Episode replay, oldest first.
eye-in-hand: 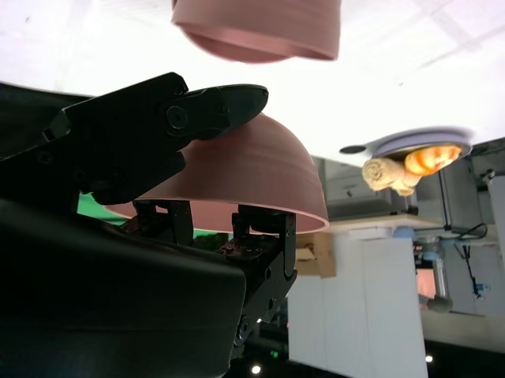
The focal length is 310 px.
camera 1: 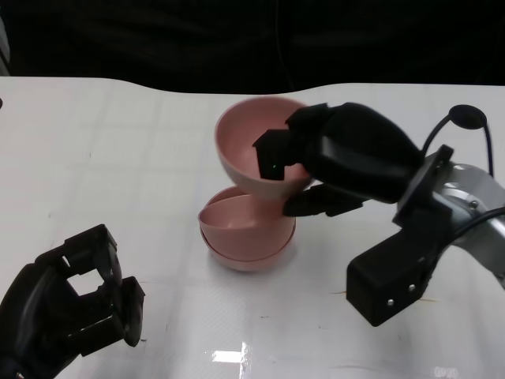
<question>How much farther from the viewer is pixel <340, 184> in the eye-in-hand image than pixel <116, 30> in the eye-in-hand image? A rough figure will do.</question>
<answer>1.5 meters</answer>
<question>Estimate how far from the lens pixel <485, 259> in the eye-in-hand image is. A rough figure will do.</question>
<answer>3.2 meters</answer>
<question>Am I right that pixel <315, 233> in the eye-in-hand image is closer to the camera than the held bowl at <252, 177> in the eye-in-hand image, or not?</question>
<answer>no</answer>
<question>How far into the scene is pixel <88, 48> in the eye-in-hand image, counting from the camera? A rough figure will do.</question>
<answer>0.4 meters</answer>
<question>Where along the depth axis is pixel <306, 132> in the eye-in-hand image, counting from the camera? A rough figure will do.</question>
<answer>0.6 meters</answer>
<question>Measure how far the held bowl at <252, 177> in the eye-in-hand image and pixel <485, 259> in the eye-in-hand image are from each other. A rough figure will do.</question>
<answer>3.9 meters</answer>
